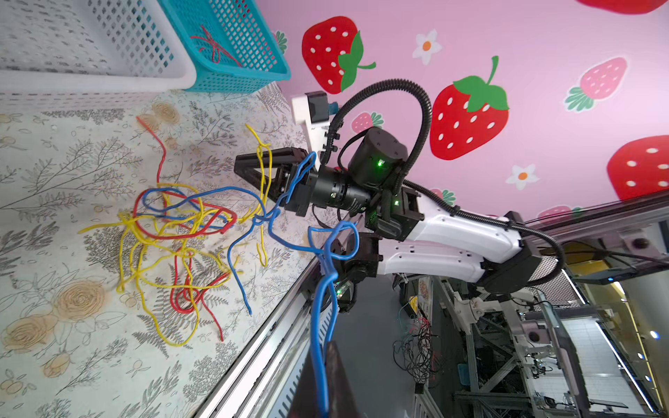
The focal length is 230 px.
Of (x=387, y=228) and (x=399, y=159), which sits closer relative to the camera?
(x=399, y=159)

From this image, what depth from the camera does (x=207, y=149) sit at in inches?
17.02

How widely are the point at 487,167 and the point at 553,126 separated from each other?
14.0cm

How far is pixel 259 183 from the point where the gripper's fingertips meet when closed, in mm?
264

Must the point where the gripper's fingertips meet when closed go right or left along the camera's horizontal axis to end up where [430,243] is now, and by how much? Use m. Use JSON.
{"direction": "right", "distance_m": 0.211}

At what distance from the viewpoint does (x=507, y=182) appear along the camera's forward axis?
604mm

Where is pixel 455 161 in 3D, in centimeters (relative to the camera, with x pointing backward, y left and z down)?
(-63.4, -35.4, -14.8)

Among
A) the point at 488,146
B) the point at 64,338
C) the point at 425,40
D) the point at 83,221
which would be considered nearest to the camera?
the point at 64,338

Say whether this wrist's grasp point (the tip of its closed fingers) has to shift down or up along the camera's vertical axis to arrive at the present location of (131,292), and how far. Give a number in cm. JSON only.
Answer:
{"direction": "down", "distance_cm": 3.1}

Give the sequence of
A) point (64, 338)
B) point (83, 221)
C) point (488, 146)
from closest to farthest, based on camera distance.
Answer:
point (64, 338)
point (83, 221)
point (488, 146)

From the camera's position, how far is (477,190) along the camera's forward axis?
640mm

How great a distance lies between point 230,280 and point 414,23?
26.01 inches

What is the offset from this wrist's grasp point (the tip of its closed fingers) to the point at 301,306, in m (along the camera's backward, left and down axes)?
(-0.384, 0.047, 0.115)

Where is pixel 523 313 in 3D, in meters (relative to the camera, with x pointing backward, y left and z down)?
(-0.675, -0.575, 0.253)

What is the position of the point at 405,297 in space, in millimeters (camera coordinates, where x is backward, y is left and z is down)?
(-813, -281, 254)

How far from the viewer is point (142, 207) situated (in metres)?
0.323

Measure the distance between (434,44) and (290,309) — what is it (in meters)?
0.645

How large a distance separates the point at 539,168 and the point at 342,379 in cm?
73.3

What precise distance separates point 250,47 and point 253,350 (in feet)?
2.002

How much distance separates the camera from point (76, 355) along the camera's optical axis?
23.6 cm

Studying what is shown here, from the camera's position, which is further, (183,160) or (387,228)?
(183,160)

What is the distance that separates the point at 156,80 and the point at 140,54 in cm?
10.9

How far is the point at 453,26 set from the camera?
52.4 cm

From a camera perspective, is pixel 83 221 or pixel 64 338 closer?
pixel 64 338

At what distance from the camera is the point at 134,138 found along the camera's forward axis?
0.344 metres

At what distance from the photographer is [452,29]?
1.730ft

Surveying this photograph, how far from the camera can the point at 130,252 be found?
0.296 metres
